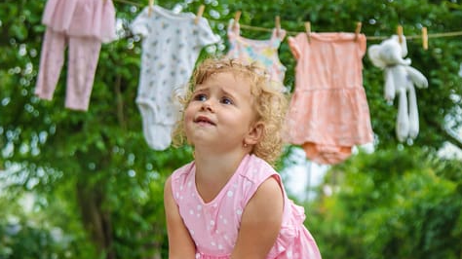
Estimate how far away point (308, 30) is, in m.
3.434
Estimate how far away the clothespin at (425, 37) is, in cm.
317.6
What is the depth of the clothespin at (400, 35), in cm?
318.8
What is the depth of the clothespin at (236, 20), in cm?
344.3
